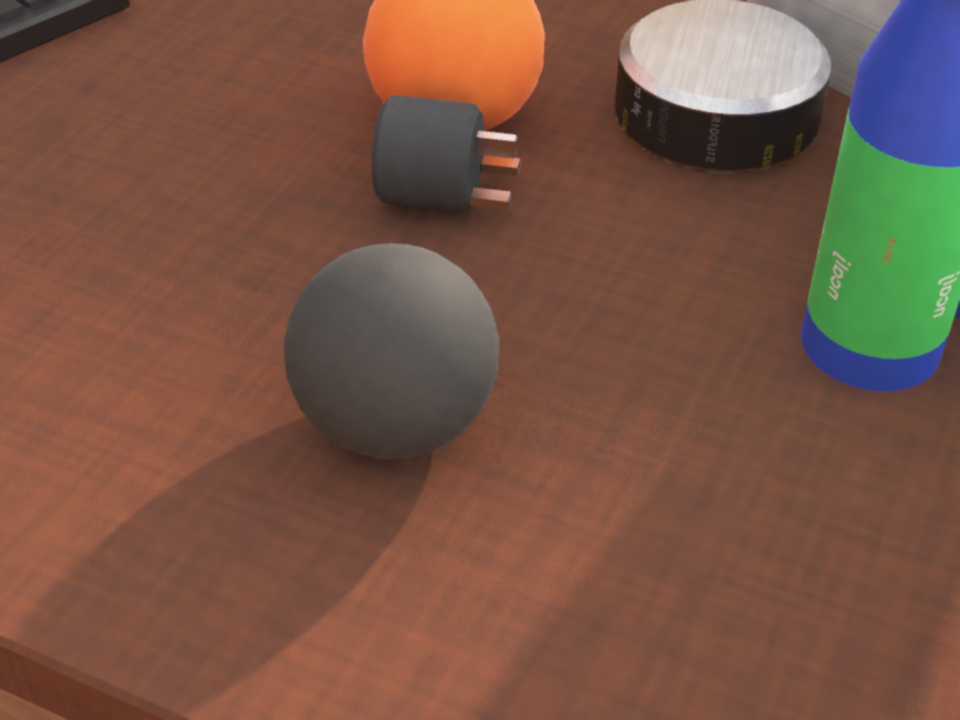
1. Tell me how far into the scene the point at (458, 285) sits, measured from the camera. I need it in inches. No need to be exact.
17in.
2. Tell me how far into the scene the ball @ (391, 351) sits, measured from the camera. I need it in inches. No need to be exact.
16in.
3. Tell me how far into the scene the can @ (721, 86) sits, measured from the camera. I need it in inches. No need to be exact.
22in.
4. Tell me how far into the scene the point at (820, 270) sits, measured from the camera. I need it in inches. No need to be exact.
18in.
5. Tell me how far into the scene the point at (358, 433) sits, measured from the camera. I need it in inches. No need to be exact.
17in.
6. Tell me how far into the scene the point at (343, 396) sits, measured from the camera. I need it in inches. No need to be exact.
16in.
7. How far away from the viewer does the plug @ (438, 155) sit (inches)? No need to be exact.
20in.
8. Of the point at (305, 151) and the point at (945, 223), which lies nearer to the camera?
The point at (945, 223).
